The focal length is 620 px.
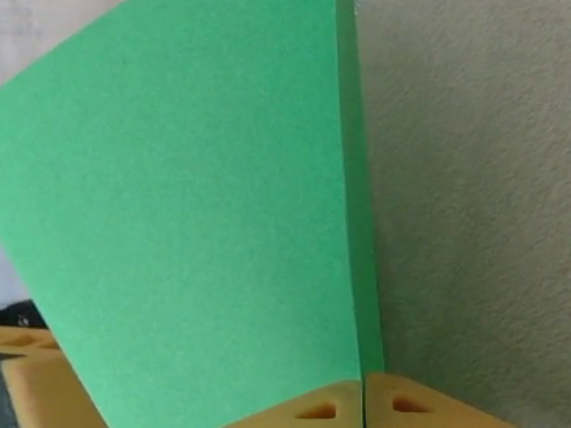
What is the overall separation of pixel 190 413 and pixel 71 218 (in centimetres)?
3.8

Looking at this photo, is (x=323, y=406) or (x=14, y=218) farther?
(x=14, y=218)

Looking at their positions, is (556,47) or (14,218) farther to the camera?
(14,218)

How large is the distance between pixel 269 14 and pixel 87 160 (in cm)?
3.9

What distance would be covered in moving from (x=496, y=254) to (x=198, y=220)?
0.159 ft

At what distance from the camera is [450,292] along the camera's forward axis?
111 mm

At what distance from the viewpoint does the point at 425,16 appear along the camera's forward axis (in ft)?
0.35

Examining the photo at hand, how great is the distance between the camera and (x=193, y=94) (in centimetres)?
9.2

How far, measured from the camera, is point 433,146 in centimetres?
10.9

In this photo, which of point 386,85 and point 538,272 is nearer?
point 538,272

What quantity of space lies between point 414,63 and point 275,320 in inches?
2.05

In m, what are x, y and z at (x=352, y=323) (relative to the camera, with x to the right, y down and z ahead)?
(0.010, 0.016, 0.092)

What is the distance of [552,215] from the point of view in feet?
0.29

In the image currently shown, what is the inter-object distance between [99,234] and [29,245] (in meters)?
0.01

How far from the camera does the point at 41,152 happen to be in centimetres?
10.6

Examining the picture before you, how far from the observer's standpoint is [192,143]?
94mm

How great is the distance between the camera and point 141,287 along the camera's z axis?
0.10 m

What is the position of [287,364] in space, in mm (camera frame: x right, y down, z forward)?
(1, 23, 99)

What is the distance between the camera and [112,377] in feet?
0.38

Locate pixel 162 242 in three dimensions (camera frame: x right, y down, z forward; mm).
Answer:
(-19, 4, 101)

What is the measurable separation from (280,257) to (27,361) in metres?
0.07
